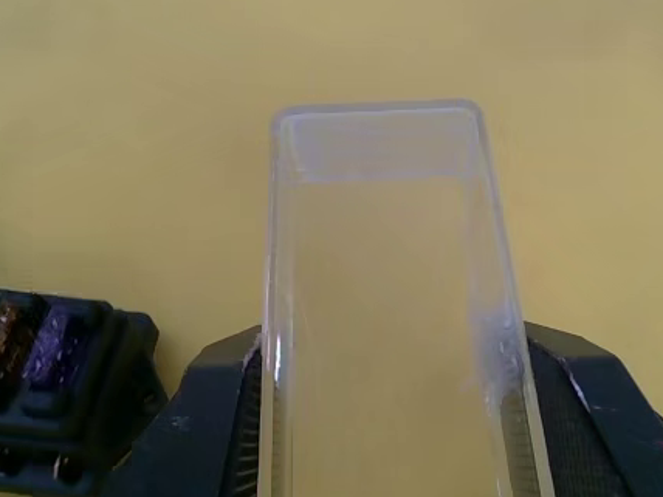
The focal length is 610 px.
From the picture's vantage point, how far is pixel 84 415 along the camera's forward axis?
0.13 meters

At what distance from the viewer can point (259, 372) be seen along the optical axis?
8.1cm

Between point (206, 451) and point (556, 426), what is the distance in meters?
0.04

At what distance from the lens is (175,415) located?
0.07 meters

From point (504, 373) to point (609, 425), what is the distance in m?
0.03

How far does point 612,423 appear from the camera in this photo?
0.07 m

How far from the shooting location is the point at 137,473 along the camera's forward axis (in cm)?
6.2

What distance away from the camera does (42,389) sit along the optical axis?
13.0 centimetres

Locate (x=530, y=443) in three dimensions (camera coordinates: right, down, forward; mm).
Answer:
(26, 25, 77)

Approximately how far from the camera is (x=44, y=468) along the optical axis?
5.26 inches

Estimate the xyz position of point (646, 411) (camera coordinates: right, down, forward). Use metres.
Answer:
(0.035, 0.018, 0.066)

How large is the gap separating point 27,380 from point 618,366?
0.389 feet

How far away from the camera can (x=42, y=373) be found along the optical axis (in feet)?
0.43
